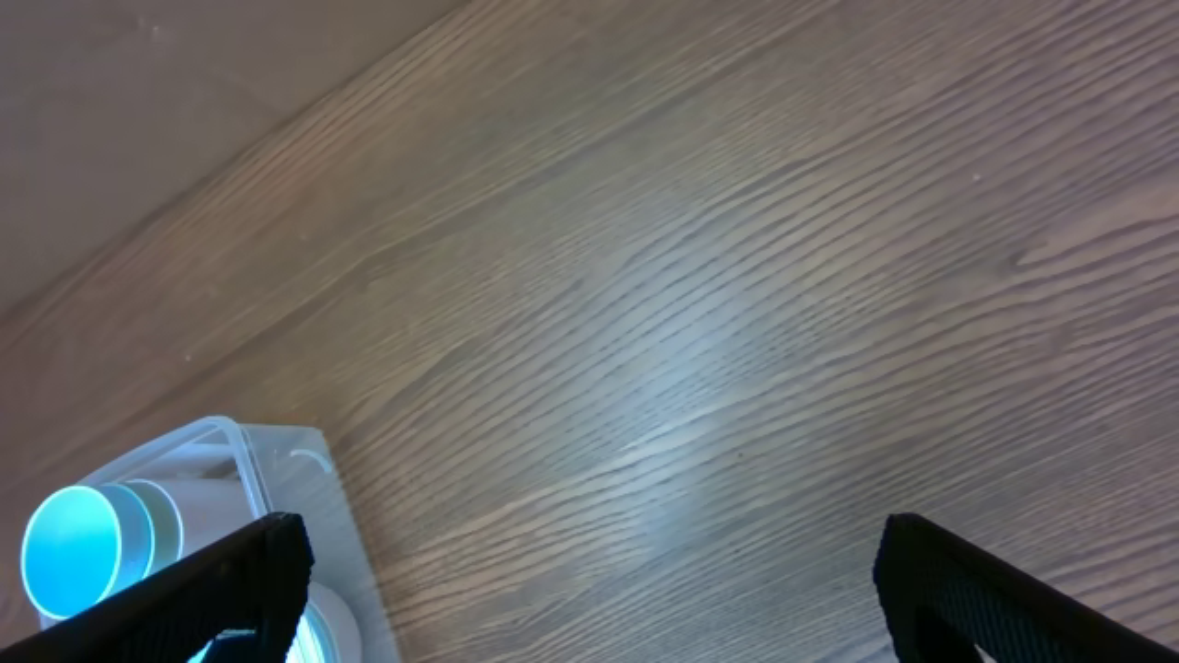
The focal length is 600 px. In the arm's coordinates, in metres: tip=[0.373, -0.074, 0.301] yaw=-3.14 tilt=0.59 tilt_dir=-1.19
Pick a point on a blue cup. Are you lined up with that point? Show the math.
Blue cup: pixel (87, 546)
Going straight down, the gripper lands at: (699, 436)
Error right in the image ≈ -0.362 m
Error up in the image ≈ -0.068 m
Image right, in the arm's axes = (cos(yaw), sin(yaw)) = (cos(-3.14), sin(-3.14)) = (-1.000, -0.002)
Image up, in the arm's axes = (-sin(yaw), cos(yaw)) = (0.002, -1.000)
Move = error right * image right + error up * image up = -0.362 * (-1.000, -0.002) + (-0.068) * (0.002, -1.000) = (0.362, 0.069) m
New position = tip + move = (0.373, -0.074) + (0.362, 0.069) = (0.735, -0.005) m
Length of the move = sqrt(0.362^2 + 0.069^2) = 0.369 m
Lined up (within 0.02 m)? 0.369 >= 0.02, so no
